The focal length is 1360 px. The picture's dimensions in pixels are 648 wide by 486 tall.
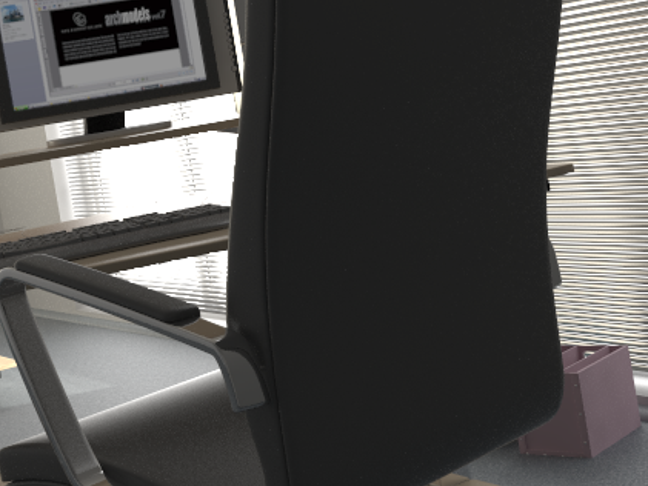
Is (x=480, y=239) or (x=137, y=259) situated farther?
(x=137, y=259)

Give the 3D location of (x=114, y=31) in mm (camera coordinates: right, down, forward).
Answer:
(-395, -399, 2539)

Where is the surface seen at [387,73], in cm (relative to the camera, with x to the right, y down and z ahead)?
(7, -18, 141)

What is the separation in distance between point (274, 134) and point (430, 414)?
0.41m

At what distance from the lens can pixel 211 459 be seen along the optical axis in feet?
5.30

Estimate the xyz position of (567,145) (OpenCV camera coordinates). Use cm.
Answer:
(62, -25, 349)

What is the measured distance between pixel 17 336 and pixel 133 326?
13.8 ft

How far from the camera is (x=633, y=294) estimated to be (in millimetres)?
3415

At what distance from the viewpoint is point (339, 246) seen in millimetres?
1419

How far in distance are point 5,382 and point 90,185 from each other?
1.23 m

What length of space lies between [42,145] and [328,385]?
5.09 m

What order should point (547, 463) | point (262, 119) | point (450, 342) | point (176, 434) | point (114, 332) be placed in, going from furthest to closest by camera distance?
1. point (114, 332)
2. point (547, 463)
3. point (176, 434)
4. point (450, 342)
5. point (262, 119)

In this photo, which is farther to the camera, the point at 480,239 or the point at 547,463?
the point at 547,463

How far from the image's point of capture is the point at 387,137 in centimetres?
144

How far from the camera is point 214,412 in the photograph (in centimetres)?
175

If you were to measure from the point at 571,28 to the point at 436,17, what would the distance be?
202 centimetres

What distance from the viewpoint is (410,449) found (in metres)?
1.52

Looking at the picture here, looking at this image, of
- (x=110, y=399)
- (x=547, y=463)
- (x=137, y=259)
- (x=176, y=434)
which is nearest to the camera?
(x=176, y=434)

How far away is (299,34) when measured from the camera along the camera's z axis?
4.25 feet

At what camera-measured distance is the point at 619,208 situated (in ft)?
11.1

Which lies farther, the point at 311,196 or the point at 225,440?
the point at 225,440

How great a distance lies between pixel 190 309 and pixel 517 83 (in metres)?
0.48

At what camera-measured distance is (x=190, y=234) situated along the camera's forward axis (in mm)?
2066
